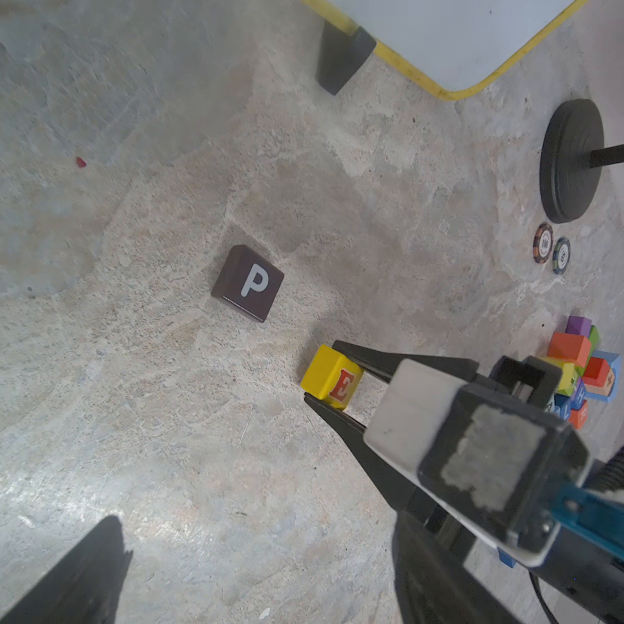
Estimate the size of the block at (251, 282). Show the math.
True size ≈ 3.2 cm
Edge pixels: (221, 269), (276, 294)
Apparent size = √((276 - 221)² + (294 - 269)²) = 60 px
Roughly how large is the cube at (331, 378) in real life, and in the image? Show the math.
True size ≈ 2.8 cm
Edge pixels: (320, 400), (344, 355)
Apparent size = √((344 - 320)² + (400 - 355)²) = 51 px
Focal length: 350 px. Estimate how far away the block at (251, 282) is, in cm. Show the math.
Depth = focal length × true size / apparent size = 350 × 3.2 / 60 = 18.7 cm
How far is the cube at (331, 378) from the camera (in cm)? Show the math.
Depth = focal length × true size / apparent size = 350 × 2.8 / 51 = 19.2 cm
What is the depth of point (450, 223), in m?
0.288
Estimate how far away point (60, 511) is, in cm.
16.4
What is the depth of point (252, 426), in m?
0.215
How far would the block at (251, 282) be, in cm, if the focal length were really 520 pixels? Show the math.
Depth = focal length × true size / apparent size = 520 × 3.2 / 60 = 27.7 cm
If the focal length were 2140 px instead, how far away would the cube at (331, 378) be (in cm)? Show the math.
Depth = focal length × true size / apparent size = 2140 × 2.8 / 51 = 117.5 cm
